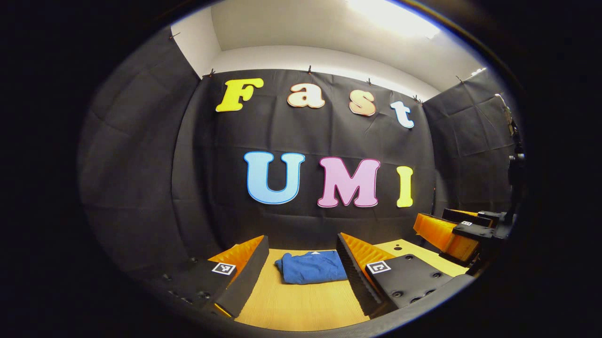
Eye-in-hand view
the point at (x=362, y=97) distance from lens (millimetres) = 905
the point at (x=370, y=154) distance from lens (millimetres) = 853
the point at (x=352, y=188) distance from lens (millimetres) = 814
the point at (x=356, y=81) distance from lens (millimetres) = 930
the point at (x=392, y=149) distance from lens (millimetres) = 879
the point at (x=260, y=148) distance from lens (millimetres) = 799
